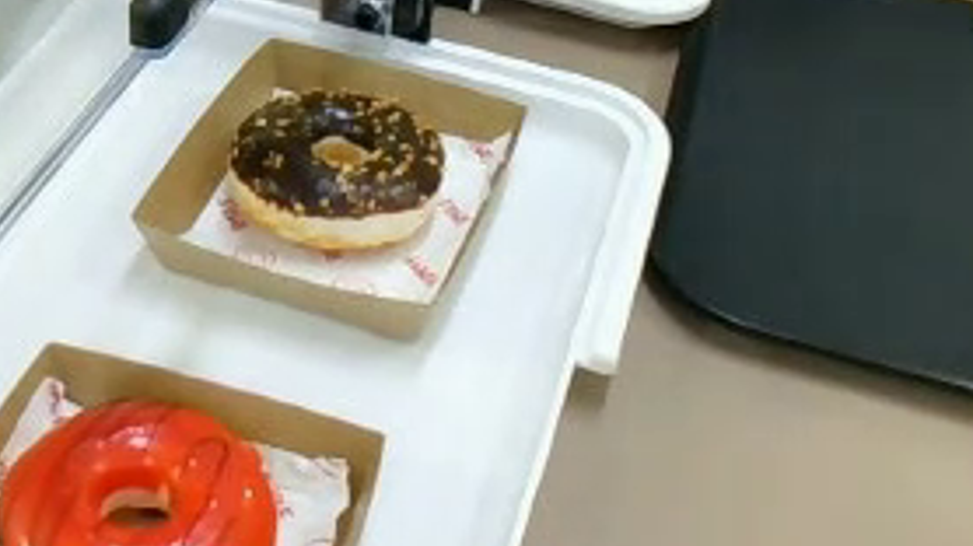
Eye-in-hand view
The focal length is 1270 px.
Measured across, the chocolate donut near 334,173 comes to 9 cm.
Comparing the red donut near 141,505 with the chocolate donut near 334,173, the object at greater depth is the chocolate donut.
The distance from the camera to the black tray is 67 cm.
